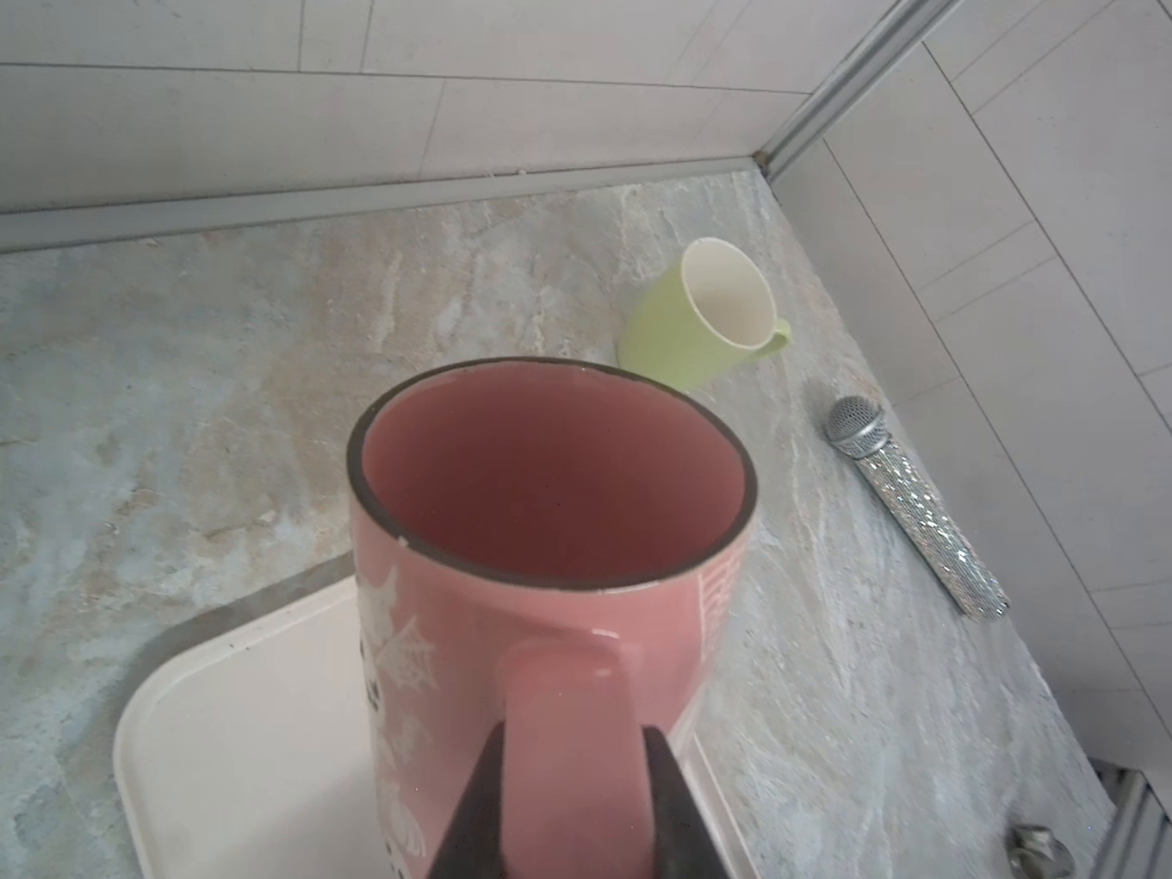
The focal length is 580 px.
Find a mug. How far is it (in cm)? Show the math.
Position in the image: (728, 311)
Endpoints: (617, 355), (765, 281)
Size in the image = √((765 − 617)² + (355 − 281)²) = 165 px
Physical size ≈ 11.9 cm
Depth = focal length × physical size / size in the image = 580 × 11.9 / 165 = 41.8 cm
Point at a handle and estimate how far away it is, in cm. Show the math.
Position in the image: (579, 821)
Endpoints: (502, 771), (646, 771)
Size in the image = 646 − 502 = 144 px
Physical size ≈ 1.8 cm
Depth = focal length × physical size / size in the image = 580 × 1.8 / 144 = 7.2 cm
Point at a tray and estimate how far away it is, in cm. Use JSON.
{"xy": [240, 753], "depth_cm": 26.5}
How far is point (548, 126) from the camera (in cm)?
48.1
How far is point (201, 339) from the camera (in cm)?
32.4
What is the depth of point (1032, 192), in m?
0.533
